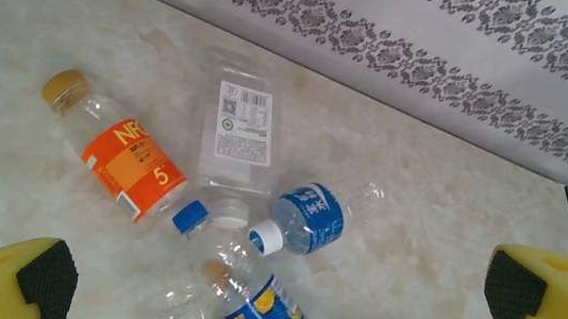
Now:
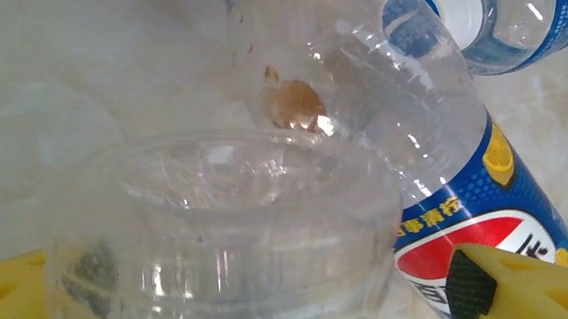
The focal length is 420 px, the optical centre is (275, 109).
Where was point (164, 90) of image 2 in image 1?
[169, 269]
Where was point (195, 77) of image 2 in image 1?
[180, 263]
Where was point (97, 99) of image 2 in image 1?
[147, 274]
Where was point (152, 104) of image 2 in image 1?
[165, 275]
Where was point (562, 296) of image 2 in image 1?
on the gripper
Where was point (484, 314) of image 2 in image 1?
on the gripper
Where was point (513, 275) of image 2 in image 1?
on the gripper
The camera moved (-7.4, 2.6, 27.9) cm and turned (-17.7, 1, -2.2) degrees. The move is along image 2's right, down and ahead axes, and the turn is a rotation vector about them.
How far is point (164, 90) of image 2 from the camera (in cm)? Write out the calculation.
Same point in image 1: (169, 269)
Lens distortion: small
Without the rotation = (169, 269) rotated by (17.7, -1, 2.2) degrees = (165, 129)
Parallax in y = 129 - 90 = 39 px
Pixels from centre = 129 - 109 = 20 px
Depth = (focal length · move down - pixels from centre · move ahead) / parallax = (420 · 2.6 - 20 · 27.9) / 39 = (1092 - 558) / 39 = 534 / 39 = 13.7 cm
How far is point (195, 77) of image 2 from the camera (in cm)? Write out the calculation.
Same point in image 1: (180, 263)
Lens distortion: small
Without the rotation = (180, 263) rotated by (17.7, -1, 2.2) degrees = (175, 124)
Parallax in y = 124 - 77 = 47 px
Pixels from centre = 124 - 109 = 15 px
Depth = (focal length · move down - pixels from centre · move ahead) / parallax = (420 · 2.6 - 15 · 27.9) / 47 = (1092 - 418.5) / 47 = 673.5 / 47 = 14.3 cm
